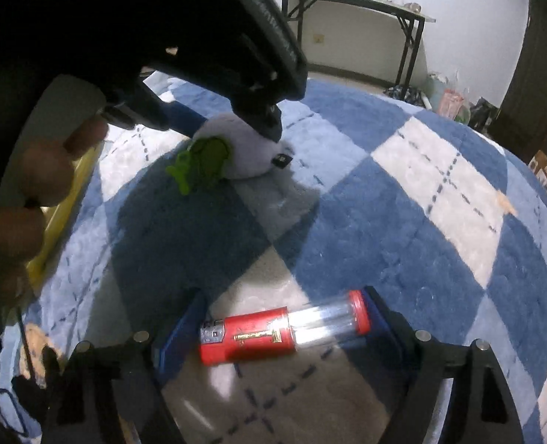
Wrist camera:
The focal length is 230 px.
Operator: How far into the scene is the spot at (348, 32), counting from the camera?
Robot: 139.0 cm
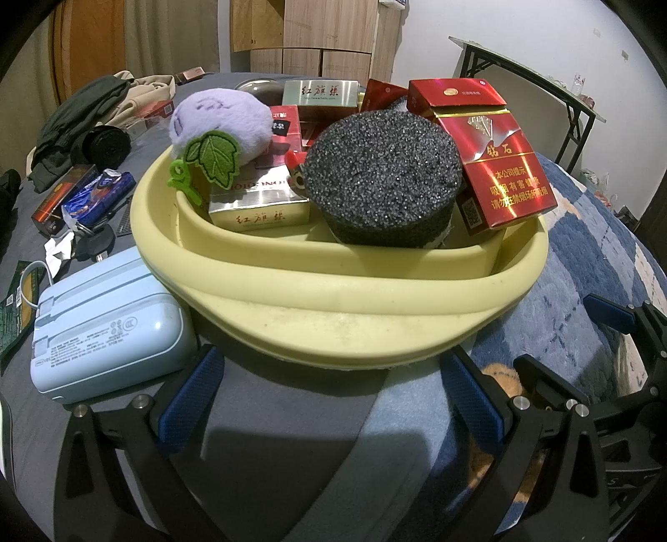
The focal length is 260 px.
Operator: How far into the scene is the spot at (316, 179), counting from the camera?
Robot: 10.9 cm
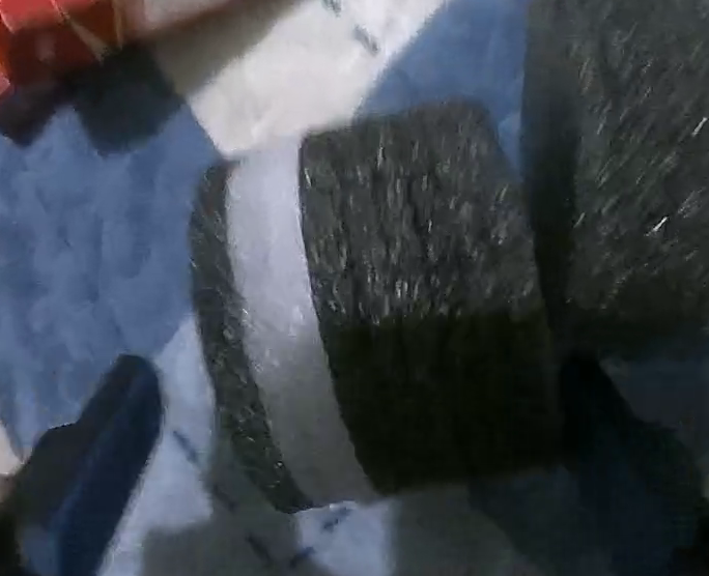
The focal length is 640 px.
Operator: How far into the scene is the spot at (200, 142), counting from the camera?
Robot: 18.0 cm
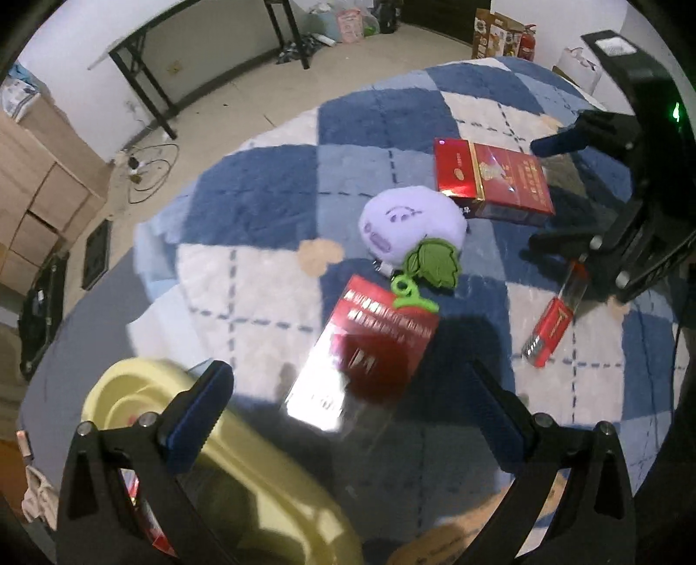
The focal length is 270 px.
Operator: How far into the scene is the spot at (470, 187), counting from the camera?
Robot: 14.3 cm
